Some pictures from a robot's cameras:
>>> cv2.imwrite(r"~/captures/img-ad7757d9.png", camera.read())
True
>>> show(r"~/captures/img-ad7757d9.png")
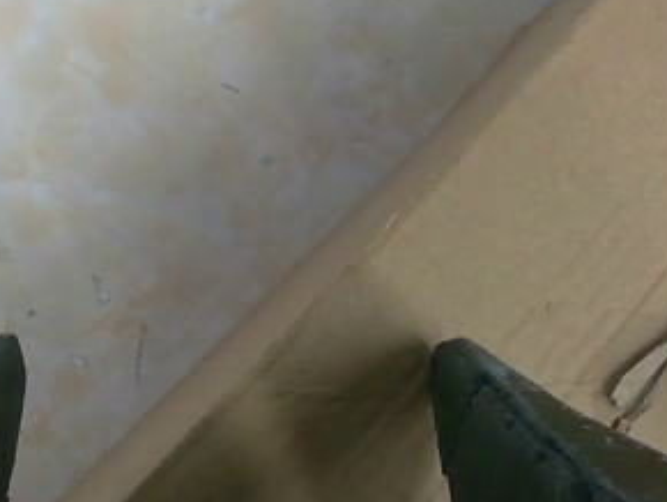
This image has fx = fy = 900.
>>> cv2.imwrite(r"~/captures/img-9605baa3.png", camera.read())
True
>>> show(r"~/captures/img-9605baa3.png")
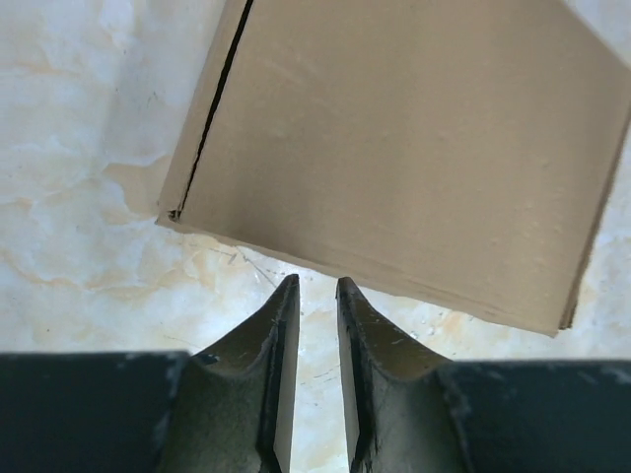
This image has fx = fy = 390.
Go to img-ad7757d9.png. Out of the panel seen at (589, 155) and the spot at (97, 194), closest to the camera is the panel seen at (589, 155).
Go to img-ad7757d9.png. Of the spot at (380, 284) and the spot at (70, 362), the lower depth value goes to the spot at (380, 284).
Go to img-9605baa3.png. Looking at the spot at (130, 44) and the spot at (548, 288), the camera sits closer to the spot at (130, 44).
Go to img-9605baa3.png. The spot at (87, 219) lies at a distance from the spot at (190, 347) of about 8.5 cm.
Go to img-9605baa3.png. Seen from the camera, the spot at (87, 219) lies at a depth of 18.1 cm.
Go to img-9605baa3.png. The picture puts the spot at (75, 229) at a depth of 17.9 cm.
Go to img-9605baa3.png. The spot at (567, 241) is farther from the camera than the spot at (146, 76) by 6.5 cm.
